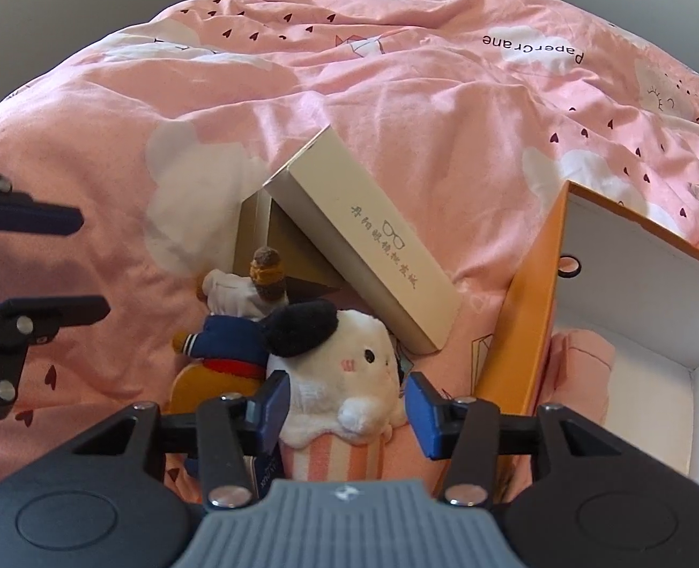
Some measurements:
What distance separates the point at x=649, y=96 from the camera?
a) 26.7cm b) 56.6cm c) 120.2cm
b) 56.6cm
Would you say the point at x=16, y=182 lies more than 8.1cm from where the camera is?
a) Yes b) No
a) Yes
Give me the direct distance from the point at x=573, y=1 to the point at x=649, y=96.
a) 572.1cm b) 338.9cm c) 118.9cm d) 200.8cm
c) 118.9cm
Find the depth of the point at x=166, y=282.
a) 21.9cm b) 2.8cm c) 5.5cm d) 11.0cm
a) 21.9cm
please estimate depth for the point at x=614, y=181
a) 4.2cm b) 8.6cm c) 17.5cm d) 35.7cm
d) 35.7cm
